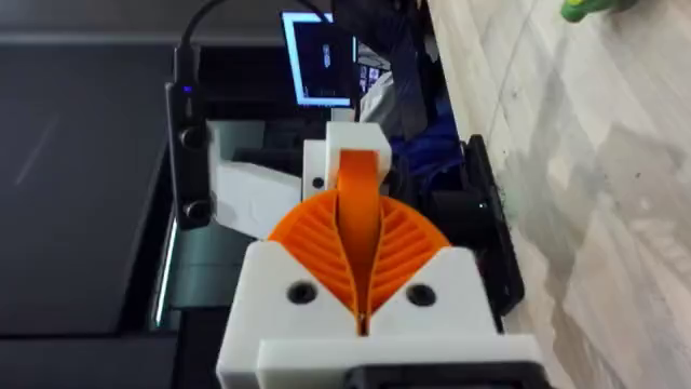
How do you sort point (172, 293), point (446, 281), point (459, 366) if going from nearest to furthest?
point (459, 366), point (446, 281), point (172, 293)

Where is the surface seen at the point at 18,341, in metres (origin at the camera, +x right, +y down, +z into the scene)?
(-1.586, 0.734, 1.888)

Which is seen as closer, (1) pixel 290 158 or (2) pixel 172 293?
(1) pixel 290 158

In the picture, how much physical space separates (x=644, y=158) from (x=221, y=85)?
2954 millimetres

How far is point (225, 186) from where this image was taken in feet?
1.061

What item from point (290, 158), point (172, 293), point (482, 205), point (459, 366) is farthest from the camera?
point (172, 293)

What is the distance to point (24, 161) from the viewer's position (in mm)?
2357

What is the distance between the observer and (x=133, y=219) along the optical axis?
228.4 cm

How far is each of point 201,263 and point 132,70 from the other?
1.615 meters

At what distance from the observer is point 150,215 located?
2.387 meters

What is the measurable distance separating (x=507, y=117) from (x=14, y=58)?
3.419m

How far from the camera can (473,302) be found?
0.367 feet

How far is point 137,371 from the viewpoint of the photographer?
6.132 feet

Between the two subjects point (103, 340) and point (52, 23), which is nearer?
point (103, 340)

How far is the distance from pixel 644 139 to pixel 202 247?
11.720ft

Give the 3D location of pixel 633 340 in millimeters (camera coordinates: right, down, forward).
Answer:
(166, 89, 231)

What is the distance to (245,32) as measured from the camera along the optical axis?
2678 mm

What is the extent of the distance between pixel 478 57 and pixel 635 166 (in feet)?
0.973

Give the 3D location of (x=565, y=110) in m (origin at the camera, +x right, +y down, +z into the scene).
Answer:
(0.161, -0.059, 0.296)

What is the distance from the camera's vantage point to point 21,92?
2.559m

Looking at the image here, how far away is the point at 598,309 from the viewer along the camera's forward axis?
0.860ft

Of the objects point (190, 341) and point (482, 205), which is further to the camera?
point (190, 341)

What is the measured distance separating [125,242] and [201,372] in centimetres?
91.1
